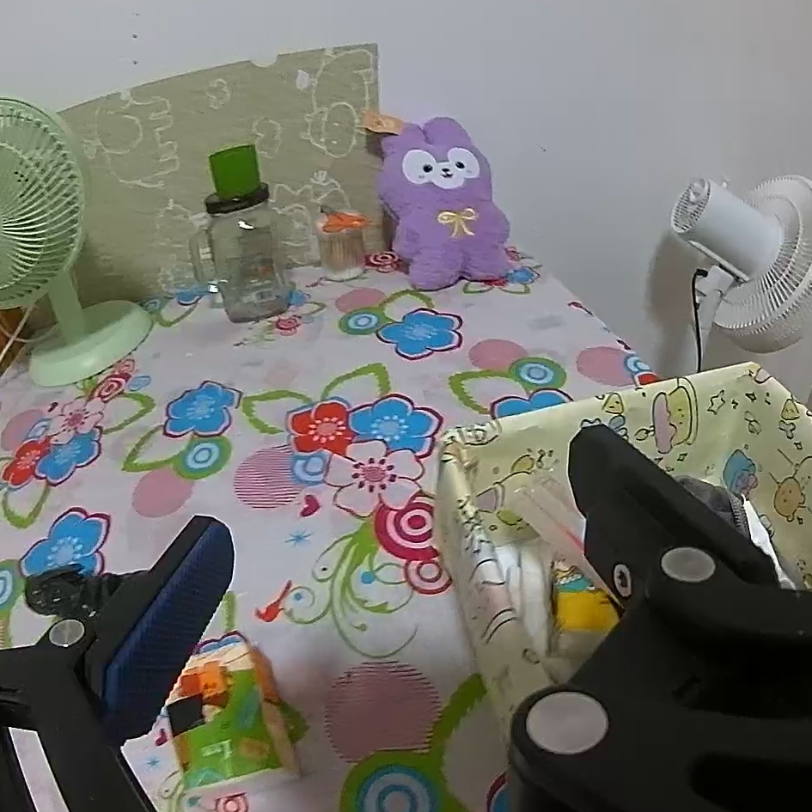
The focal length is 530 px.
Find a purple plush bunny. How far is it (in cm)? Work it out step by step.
Pixel: (436, 179)
Opposite edges: (393, 215), (492, 191)
Span in pixels = sqrt((492 - 393)^2 + (215 - 191)^2) = 102 px
Real span ≈ 11.8 cm
Depth = focal length * real span / span in pixels = 530 * 11.8 / 102 = 61.3 cm
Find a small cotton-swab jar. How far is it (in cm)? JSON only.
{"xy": [340, 233], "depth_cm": 59.2}
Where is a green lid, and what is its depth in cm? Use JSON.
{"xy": [235, 174], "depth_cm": 48.0}
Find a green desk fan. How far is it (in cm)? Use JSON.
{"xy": [21, 210], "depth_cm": 34.0}
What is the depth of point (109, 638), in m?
0.07
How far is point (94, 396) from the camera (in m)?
0.45
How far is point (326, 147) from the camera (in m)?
0.61
